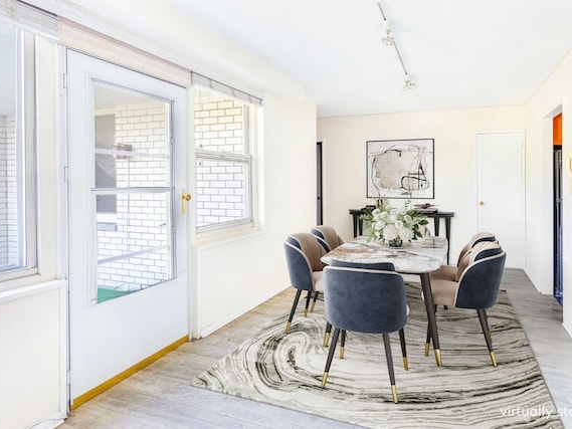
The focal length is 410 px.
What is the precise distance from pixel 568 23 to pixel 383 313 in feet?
8.18

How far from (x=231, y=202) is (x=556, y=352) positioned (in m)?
3.03

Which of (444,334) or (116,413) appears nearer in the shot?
(116,413)

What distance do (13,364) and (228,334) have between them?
5.78 feet

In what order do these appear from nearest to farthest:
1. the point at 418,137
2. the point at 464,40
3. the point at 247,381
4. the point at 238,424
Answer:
the point at 238,424 < the point at 247,381 < the point at 464,40 < the point at 418,137

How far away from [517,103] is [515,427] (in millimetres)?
5082

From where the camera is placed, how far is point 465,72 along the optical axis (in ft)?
14.1

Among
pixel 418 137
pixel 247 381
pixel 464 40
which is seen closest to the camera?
pixel 247 381

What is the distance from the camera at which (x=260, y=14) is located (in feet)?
9.48

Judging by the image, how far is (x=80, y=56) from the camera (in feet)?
7.91

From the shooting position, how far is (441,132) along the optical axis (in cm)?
632

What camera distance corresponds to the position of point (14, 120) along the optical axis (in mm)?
2129

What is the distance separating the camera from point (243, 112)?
4329 millimetres

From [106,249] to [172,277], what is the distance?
682 millimetres

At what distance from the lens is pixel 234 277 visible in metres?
3.98

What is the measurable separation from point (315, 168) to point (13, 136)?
4.10 metres

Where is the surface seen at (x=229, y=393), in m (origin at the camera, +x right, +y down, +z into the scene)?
(-0.34, 1.09, 2.54)

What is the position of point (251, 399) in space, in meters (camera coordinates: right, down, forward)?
(-0.20, 1.10, 2.46)

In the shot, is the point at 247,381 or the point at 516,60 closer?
the point at 247,381

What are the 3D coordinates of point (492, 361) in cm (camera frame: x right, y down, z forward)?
(144, 102, 287)

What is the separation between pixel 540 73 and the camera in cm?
428

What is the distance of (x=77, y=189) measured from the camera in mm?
2410

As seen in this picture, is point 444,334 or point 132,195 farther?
point 444,334
